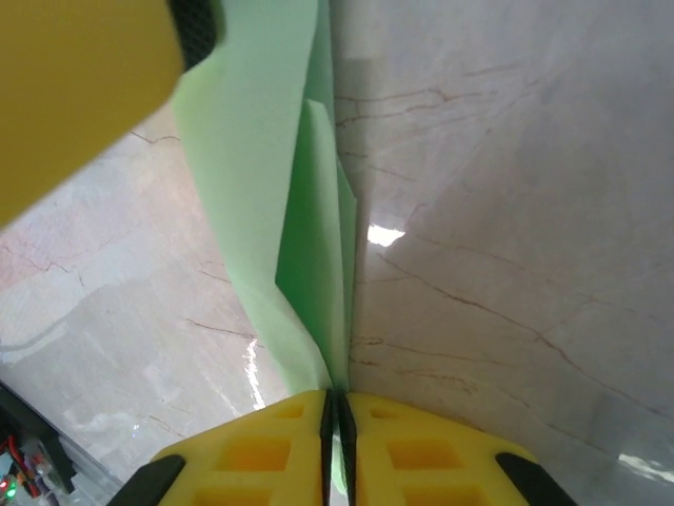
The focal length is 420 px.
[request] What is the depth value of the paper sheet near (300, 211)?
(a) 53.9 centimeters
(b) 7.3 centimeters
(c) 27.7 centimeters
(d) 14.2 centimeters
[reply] b
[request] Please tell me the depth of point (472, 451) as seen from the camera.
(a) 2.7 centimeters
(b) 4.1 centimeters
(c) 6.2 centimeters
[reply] c
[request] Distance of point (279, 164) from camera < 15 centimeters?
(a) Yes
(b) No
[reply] a
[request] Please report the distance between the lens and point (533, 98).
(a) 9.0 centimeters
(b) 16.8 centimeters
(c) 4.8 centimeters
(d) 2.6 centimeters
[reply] c
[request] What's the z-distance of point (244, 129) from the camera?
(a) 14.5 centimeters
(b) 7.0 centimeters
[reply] b
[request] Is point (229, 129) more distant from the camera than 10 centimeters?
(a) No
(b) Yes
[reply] a
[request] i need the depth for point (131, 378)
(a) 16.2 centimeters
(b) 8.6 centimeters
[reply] a
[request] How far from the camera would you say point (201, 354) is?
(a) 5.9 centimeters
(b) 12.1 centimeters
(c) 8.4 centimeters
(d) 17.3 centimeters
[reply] b
